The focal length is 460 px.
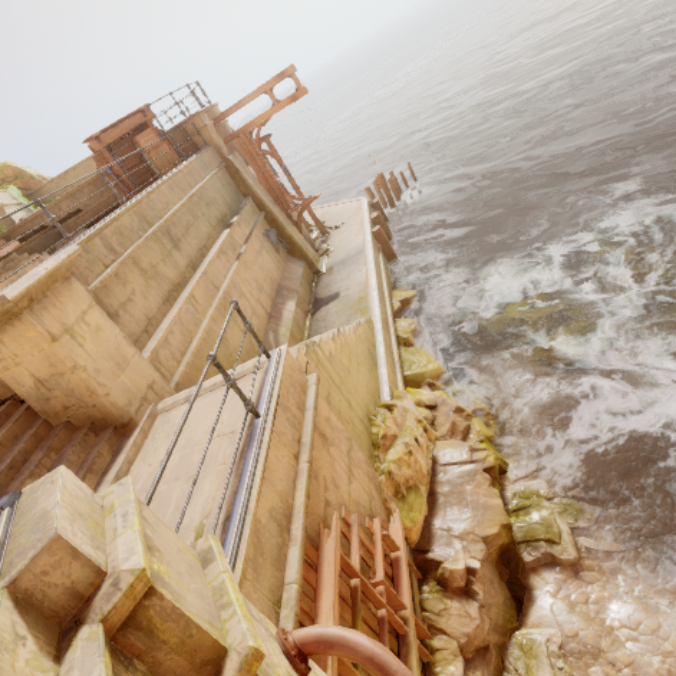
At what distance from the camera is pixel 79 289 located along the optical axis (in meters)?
6.30

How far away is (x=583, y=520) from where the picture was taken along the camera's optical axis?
25.8 feet

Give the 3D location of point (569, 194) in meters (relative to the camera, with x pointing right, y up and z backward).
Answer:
(8.64, 5.48, -17.41)

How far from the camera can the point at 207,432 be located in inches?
222

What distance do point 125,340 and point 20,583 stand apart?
219 inches

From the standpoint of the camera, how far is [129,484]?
94.6 inches

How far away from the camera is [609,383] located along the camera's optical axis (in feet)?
32.1

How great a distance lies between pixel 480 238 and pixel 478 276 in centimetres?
272

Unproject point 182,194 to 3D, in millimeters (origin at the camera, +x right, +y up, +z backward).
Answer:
(-4117, 3822, -11569)

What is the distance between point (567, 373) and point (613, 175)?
1055cm

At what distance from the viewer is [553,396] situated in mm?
10059

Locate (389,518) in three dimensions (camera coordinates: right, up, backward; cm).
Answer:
(75, -269, -734)

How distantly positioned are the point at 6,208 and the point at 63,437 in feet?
38.6

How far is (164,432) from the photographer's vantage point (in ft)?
20.4

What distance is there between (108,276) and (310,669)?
6801 millimetres

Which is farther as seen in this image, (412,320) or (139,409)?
(412,320)

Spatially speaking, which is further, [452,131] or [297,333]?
[452,131]

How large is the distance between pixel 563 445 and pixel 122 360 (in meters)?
7.91

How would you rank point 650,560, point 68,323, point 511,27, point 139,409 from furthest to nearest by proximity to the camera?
point 511,27, point 650,560, point 139,409, point 68,323

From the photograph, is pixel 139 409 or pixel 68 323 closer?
pixel 68 323

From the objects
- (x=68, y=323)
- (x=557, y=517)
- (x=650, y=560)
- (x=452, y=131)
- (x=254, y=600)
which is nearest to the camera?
(x=254, y=600)

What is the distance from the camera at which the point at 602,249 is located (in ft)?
43.5

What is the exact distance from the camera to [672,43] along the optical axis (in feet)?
77.8
